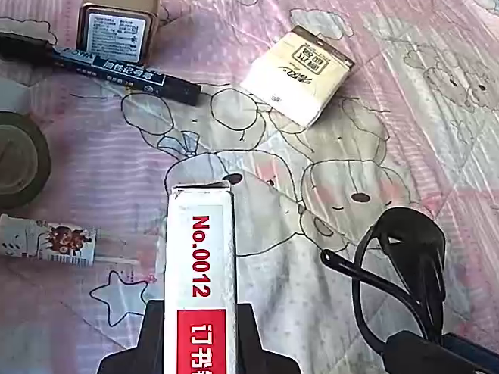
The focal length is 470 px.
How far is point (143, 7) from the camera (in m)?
0.26
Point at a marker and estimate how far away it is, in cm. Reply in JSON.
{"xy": [10, 45], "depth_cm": 26.5}
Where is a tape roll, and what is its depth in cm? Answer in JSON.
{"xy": [1, 148], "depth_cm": 21.2}
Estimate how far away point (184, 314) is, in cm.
9.3
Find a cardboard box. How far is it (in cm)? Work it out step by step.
Position in the image: (199, 247)
Endpoints: (164, 345), (236, 345)
Span in the image = 236 - 164 = 72 px
Physical span ≈ 1.4 cm
Distance = focal length * physical span / span in the image = 470 * 1.4 / 72 = 9.1 cm
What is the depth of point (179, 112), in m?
0.28
